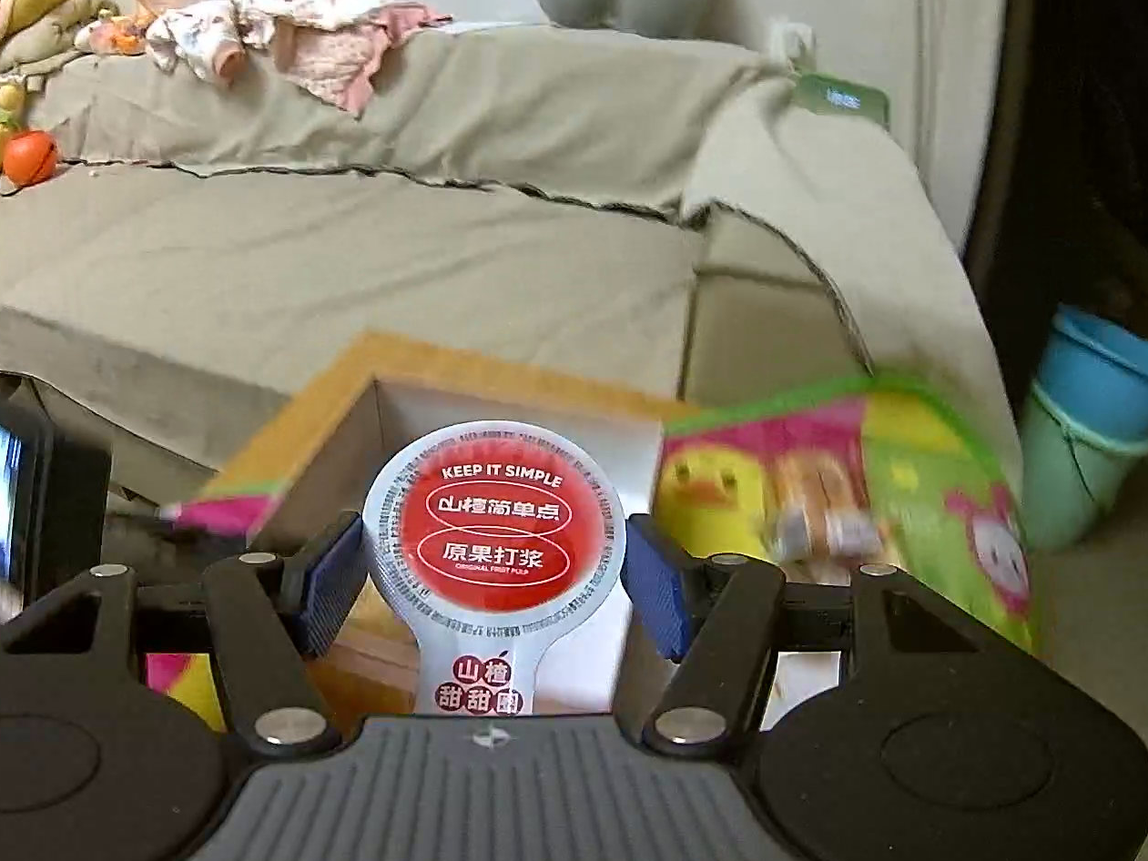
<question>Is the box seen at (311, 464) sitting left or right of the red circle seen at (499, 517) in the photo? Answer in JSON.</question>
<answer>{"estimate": "left"}</answer>
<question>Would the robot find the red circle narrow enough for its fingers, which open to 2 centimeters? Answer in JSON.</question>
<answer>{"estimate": false}</answer>
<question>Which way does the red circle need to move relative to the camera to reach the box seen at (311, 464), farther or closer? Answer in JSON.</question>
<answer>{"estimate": "farther"}</answer>
